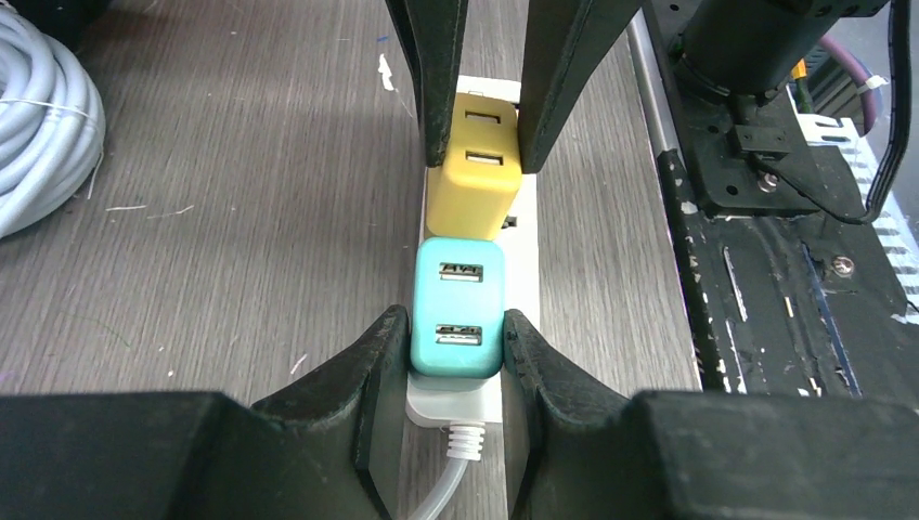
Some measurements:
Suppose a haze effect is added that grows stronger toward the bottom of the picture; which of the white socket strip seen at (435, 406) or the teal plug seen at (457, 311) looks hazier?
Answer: The white socket strip
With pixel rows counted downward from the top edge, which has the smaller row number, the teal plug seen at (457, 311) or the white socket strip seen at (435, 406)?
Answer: The teal plug
